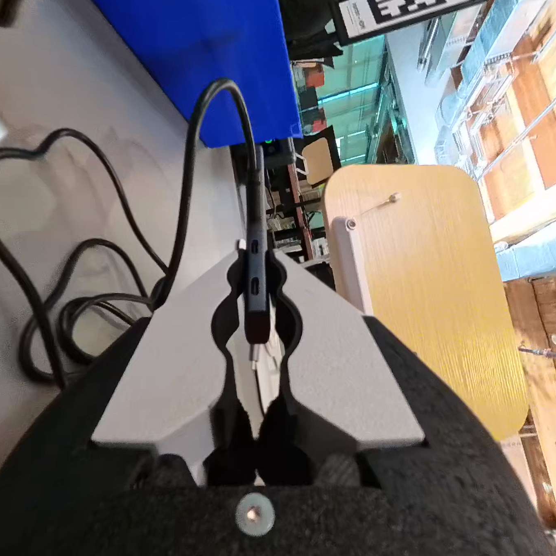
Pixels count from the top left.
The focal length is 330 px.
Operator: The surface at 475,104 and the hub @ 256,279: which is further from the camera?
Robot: The surface at 475,104.
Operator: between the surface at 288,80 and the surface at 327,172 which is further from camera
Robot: The surface at 327,172.
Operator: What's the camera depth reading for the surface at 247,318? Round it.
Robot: 0.1 m.
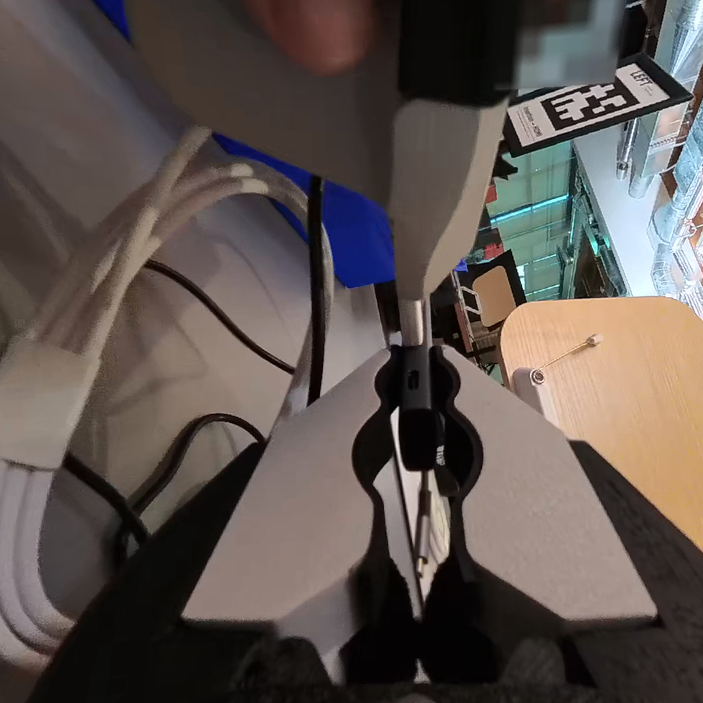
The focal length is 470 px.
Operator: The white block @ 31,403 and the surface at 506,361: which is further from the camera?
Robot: The surface at 506,361.
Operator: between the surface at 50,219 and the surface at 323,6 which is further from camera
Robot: The surface at 50,219.
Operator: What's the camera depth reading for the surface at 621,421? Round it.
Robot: 0.4 m.
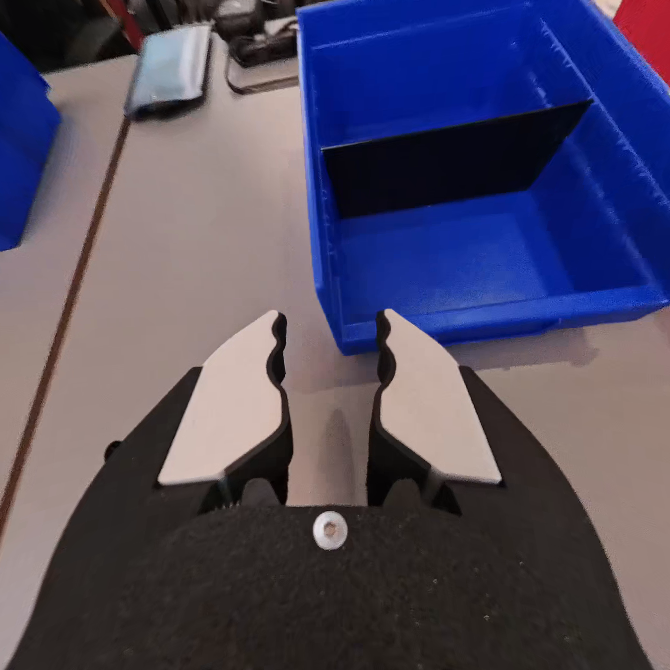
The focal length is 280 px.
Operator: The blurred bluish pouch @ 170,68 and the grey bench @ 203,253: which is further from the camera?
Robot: The blurred bluish pouch.
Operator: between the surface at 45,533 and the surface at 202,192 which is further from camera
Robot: The surface at 202,192.
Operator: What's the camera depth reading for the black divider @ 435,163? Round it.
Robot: 0.2 m.
